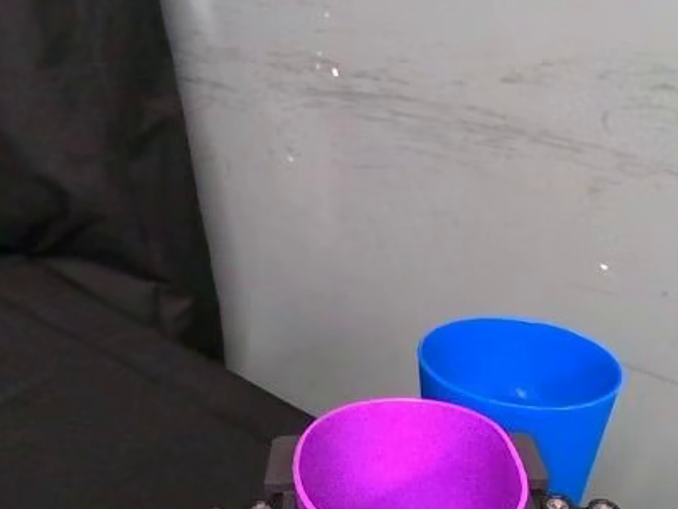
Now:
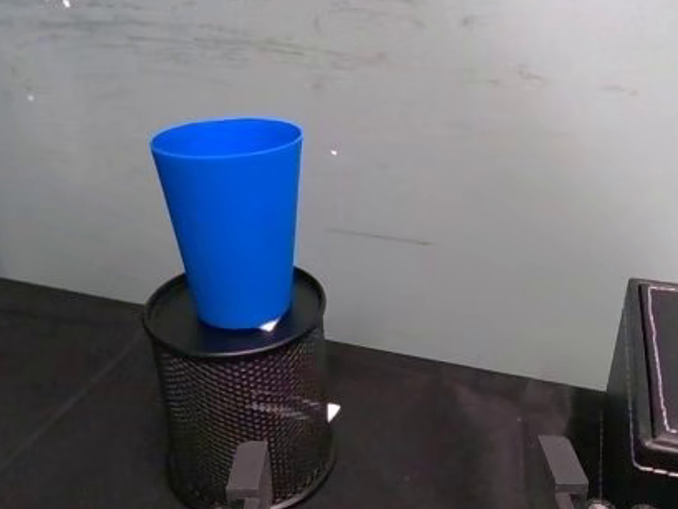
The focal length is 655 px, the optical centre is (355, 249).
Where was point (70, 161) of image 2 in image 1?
[318, 224]
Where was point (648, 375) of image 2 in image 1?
out of view
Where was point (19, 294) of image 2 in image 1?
[243, 396]
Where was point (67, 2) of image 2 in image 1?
[335, 71]
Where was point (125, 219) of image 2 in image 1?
[362, 290]
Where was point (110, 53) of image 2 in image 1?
[370, 126]
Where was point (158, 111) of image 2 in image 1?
[410, 190]
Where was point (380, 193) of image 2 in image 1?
[658, 323]
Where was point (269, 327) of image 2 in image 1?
out of view
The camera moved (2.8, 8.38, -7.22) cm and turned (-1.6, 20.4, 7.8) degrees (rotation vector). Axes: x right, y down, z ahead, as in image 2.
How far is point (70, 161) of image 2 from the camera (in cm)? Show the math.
Match in image 1: (318, 224)
Lens distortion: small
Without the rotation = (318, 224) rotated by (1.6, -20.4, -7.8) degrees = (64, 225)
Disparity in y = 225 - 161 = 64 px
Pixels from centre = 225 - 249 = -24 px
Depth = (focal length * move down - pixels from centre * move ahead) / disparity = (655 * 8.38 - (-24) * (-7.22)) / 64 = (5488.9 - 173.28) / 64 = 5315.62 / 64 = 83.1 cm
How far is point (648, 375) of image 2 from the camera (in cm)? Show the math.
Match in image 1: out of view, so can't triangulate
Depth ≈ 26.2 cm
